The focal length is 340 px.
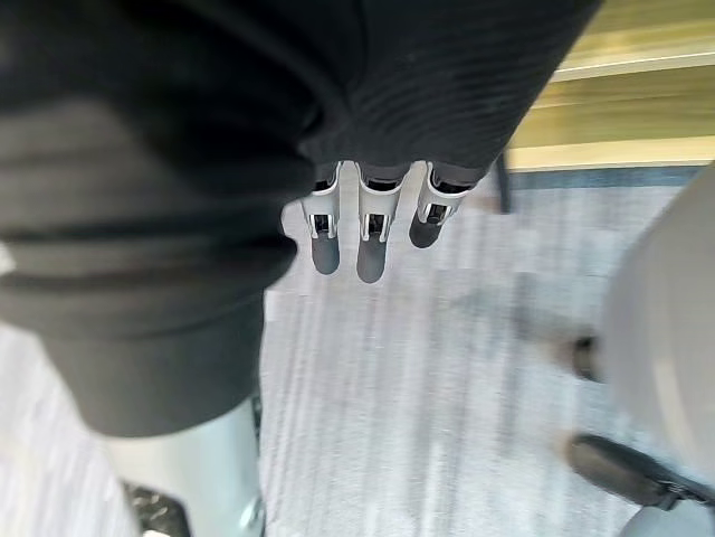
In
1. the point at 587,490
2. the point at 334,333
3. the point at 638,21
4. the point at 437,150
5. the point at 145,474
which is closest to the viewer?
the point at 145,474

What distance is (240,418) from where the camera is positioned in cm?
6.7

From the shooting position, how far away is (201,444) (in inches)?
2.44

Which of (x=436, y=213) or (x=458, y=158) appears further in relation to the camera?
(x=436, y=213)

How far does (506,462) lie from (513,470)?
1.4 cm

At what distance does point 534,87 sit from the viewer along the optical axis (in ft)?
0.216

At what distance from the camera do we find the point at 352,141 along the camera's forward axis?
0.243 ft

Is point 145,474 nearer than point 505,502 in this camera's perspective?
Yes

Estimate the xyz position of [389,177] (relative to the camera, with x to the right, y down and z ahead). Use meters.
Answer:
(0.014, -0.036, 0.117)

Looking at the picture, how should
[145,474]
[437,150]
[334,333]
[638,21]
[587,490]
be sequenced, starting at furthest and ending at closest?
[334,333]
[587,490]
[638,21]
[437,150]
[145,474]

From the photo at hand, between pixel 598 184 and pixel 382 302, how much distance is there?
393mm

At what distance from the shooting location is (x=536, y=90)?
0.221 ft

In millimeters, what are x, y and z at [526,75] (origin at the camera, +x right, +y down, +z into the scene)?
(33, -38, 62)

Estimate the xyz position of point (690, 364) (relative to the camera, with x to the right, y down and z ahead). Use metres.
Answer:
(0.187, 0.045, 0.181)

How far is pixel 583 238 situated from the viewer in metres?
0.523

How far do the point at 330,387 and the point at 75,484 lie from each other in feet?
3.034

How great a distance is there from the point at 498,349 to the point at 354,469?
334mm

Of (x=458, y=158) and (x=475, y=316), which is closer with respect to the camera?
(x=458, y=158)

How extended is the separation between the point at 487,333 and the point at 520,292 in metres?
0.085

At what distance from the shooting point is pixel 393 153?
0.264 feet

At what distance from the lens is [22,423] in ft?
3.857

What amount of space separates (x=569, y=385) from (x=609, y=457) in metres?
0.100

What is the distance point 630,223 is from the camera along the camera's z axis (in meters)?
0.499
